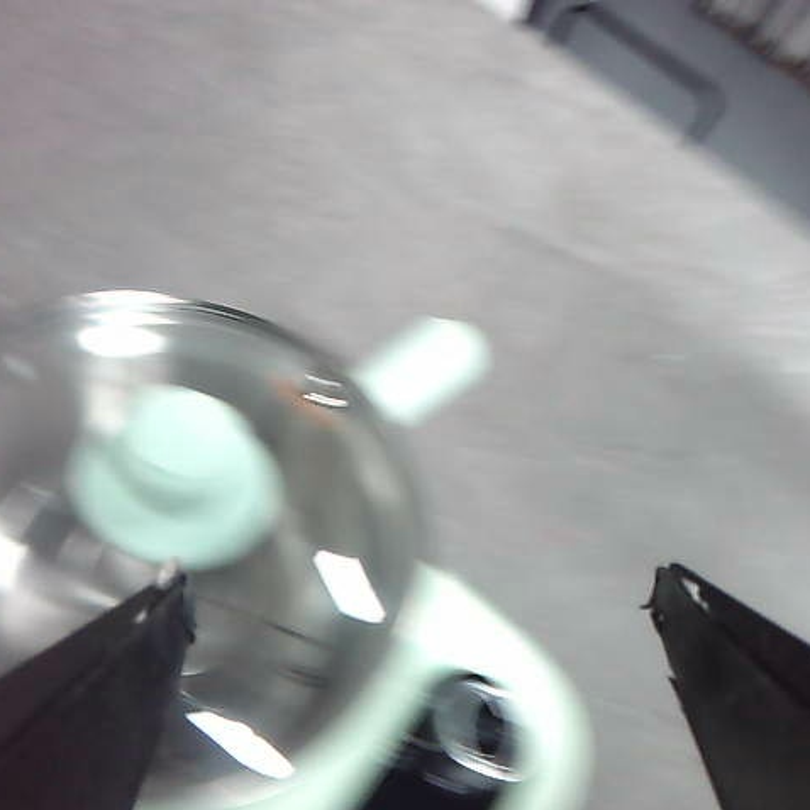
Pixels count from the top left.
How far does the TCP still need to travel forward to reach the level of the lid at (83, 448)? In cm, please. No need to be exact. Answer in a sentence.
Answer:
The forward offset of the lid from the gripper's fingertips along the tool axis is 9 cm.
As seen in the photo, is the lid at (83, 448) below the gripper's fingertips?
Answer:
No.
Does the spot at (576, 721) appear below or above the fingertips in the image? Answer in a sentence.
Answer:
The spot at (576, 721) appears below the fingertips in the image.
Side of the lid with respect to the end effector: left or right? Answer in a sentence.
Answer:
The side of the gripper that the lid is on is the left.
